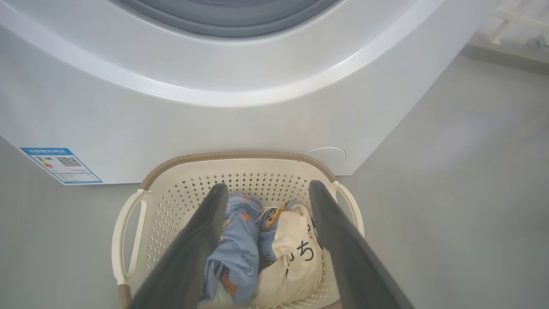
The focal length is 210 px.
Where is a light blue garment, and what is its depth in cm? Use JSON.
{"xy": [233, 261], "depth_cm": 29.0}
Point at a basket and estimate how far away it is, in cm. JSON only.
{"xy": [271, 176], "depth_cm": 38.9}
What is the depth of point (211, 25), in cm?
21.2
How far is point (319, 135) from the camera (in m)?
0.356
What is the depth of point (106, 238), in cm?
36.2
